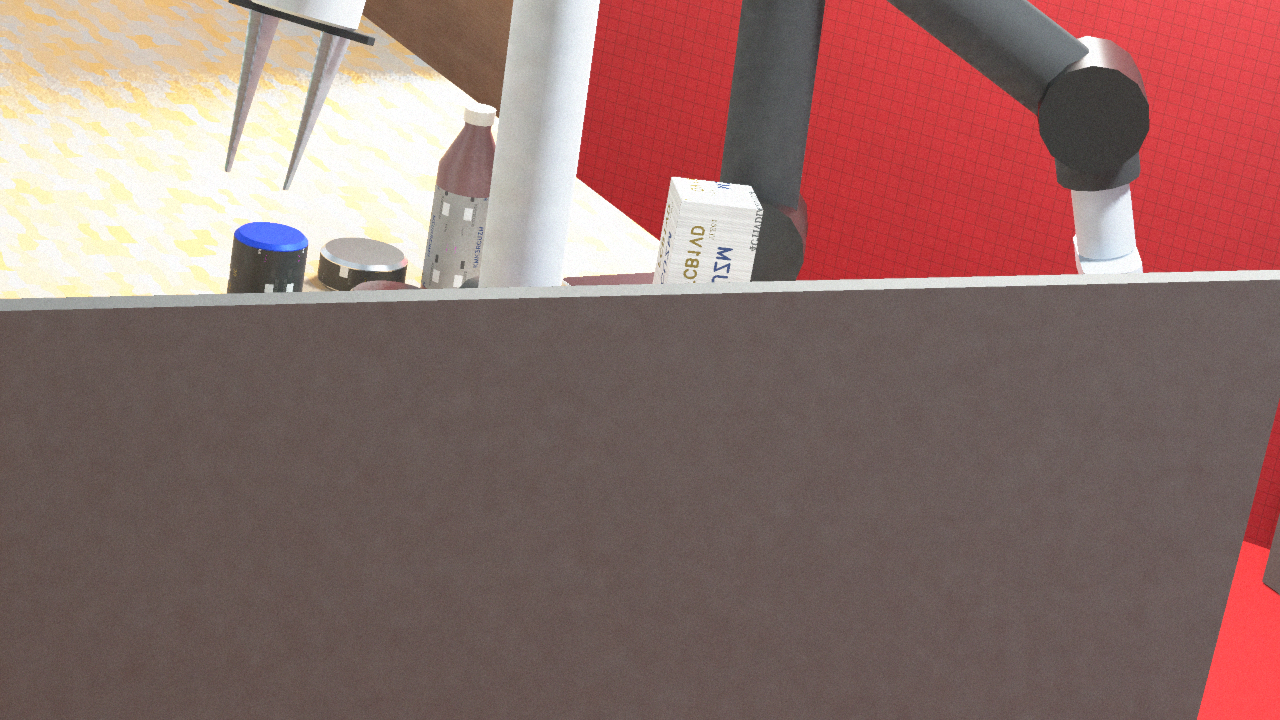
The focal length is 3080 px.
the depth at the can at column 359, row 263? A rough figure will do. 294 cm.
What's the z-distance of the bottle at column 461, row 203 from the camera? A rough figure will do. 293 cm.
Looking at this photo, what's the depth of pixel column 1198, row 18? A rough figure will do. 489 cm.
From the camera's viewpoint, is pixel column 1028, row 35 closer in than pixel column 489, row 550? No.
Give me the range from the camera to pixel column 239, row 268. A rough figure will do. 271 cm.
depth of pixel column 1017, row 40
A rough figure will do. 274 cm.
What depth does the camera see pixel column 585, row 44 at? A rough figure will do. 252 cm.
